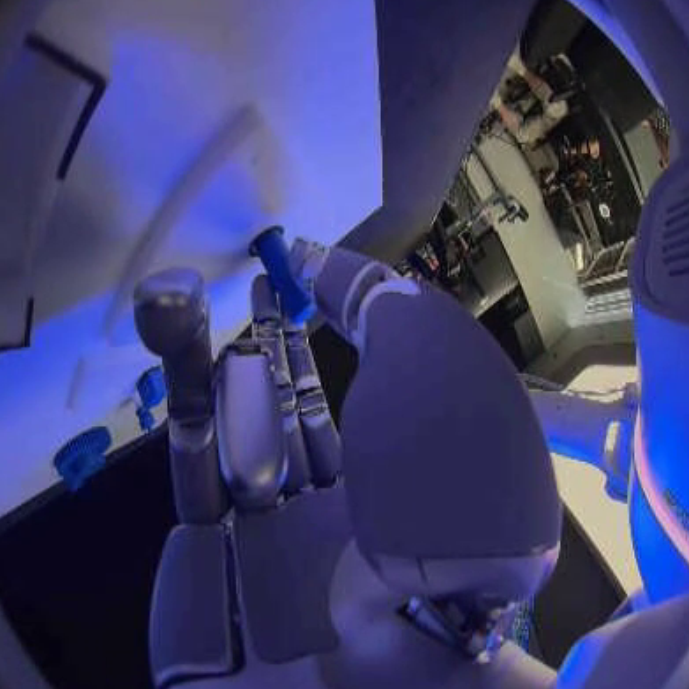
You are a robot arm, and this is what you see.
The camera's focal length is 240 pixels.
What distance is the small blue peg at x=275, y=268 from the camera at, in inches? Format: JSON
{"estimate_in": 4.7}
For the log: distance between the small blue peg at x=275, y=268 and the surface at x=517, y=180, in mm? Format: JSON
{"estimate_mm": 3065}
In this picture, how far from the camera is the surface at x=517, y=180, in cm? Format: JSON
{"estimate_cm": 198.4}
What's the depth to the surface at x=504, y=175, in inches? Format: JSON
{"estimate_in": 80.1}
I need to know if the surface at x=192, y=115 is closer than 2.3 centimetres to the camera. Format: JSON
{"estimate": false}
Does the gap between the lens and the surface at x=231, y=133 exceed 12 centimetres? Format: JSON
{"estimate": false}
